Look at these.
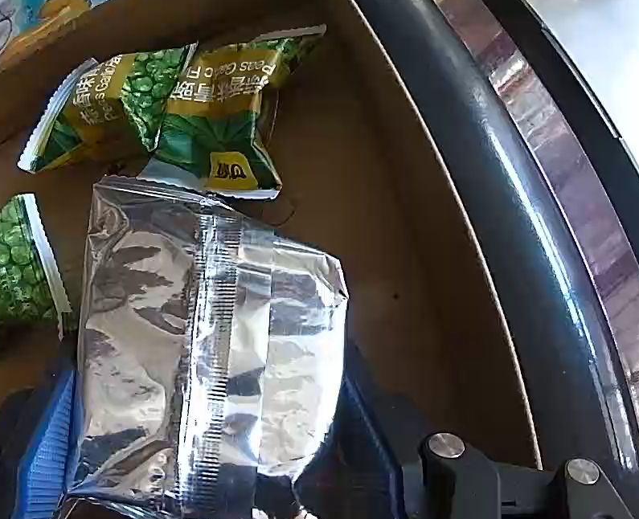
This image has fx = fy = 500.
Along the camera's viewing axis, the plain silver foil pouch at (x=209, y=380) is 3.7 inches out.
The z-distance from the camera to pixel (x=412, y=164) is 5.2 inches.
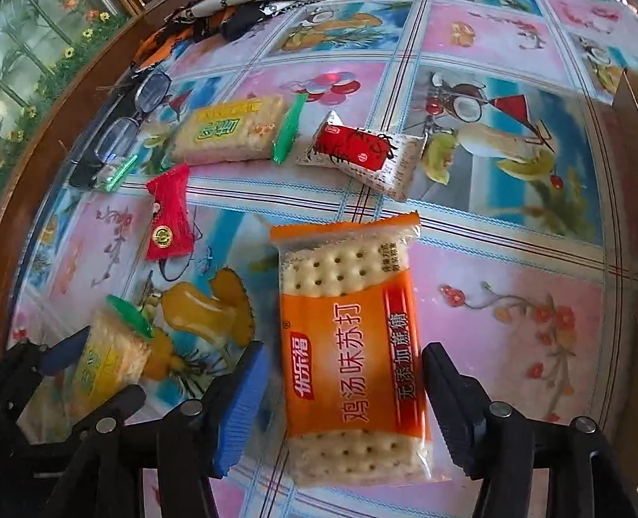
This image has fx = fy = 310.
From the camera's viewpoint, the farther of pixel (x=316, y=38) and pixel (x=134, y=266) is pixel (x=316, y=38).
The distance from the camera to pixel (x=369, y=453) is 3.8 inches.
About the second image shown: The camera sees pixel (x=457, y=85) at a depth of 7.0 inches.
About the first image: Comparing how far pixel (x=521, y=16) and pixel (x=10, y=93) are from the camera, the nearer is pixel (x=10, y=93).
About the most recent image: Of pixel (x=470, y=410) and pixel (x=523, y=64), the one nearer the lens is pixel (x=470, y=410).
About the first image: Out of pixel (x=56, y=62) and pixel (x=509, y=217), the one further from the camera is pixel (x=56, y=62).
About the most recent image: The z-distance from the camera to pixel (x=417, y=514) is 3.9 inches.
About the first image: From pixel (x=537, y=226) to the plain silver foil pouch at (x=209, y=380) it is 4.4 inches.
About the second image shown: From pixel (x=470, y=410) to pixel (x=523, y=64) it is 10.0 inches.
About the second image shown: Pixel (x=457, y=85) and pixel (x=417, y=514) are 10.1 inches apart.
